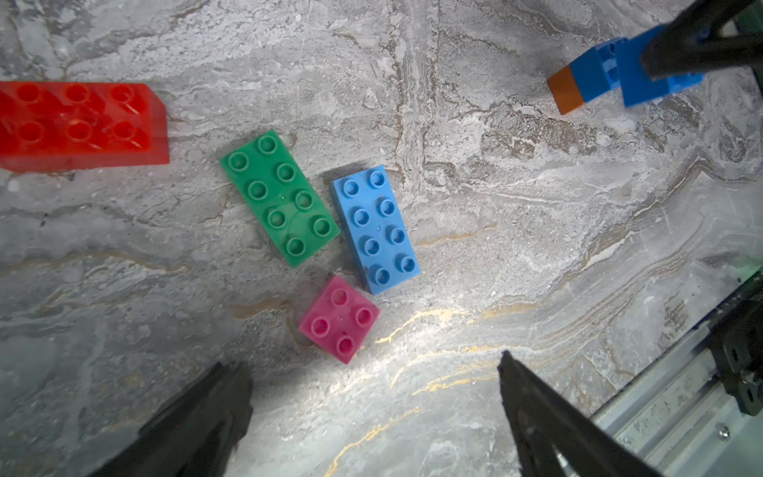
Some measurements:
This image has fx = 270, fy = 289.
> In gripper terms, how much left/right and up/down until the tool tip points at the light blue long brick at x=376, y=228, in centimetres? Reply in plain English.
In its own frame, the gripper should go toward the light blue long brick at x=376, y=228 by 0.0 centimetres to the right and 1.9 centimetres up.
> Say how far the tool tip is from the pink square brick at x=339, y=319. I need it in centimetres. Reply in plain English.
The separation between the fingertips and the pink square brick at x=339, y=319 measures 4.8 centimetres.
> What's the forward offset of the light blue long brick at x=376, y=228 from the fingertips along the tool axis, in centimetres? Reply in plain English.
The gripper's remaining advance to be level with the light blue long brick at x=376, y=228 is 7.2 centimetres.
> Could you work out how far sideways the hand must move to line up with the red long brick at x=78, y=123, in centimetres? Reply in plain English.
In the left-right direction, the red long brick at x=78, y=123 is displaced from the claw by 13.0 centimetres to the left.
> Sighting down the gripper, is the green long brick at x=281, y=198 within 4 centimetres of that line? Yes or no?
no
> What is the depth value of the green long brick at x=281, y=198, in centimetres? Reply in plain English.
Measured from the camera, the green long brick at x=281, y=198 is 13.7 centimetres away.
